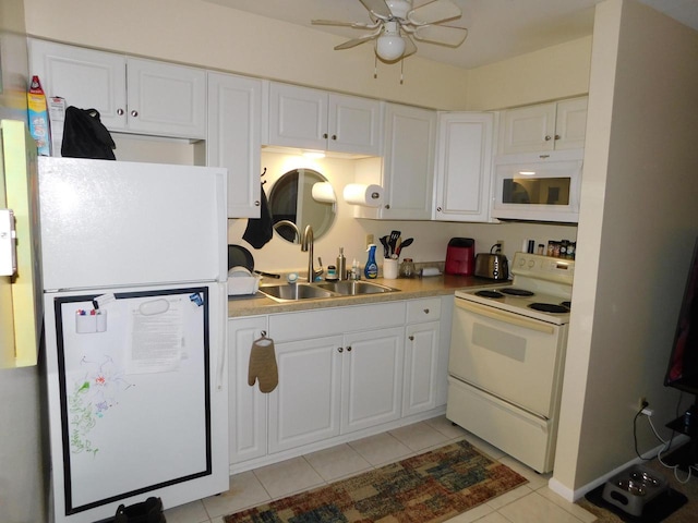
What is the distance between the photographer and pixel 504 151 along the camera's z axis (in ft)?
10.1

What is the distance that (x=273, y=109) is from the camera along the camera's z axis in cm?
260

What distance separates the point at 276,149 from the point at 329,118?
0.39 metres

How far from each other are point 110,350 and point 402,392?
1.78 m

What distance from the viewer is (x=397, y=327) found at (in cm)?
283

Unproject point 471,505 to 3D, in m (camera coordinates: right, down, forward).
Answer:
(0.62, 1.24, 2.27)

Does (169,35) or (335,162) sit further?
(335,162)

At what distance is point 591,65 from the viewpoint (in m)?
2.15

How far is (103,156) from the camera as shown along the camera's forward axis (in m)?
2.05

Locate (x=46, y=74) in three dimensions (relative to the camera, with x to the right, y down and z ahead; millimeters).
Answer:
(-1391, -860, 2059)

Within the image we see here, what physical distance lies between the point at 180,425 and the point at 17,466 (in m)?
0.85

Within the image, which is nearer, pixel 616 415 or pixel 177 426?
pixel 177 426

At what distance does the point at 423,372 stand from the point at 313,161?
5.35 ft

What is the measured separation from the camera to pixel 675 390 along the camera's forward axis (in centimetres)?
281

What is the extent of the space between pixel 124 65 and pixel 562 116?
97.8 inches

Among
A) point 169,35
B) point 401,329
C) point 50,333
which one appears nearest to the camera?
point 50,333

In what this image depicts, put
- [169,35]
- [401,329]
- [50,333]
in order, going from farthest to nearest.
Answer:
[401,329], [169,35], [50,333]

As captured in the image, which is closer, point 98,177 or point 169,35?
point 98,177

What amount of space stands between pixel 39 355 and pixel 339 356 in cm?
146

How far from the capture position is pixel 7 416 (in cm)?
111

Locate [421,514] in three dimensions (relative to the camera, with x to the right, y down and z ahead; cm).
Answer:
(35, 124, 219)

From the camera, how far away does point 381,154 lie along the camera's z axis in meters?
3.02

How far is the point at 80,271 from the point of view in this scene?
1.79m
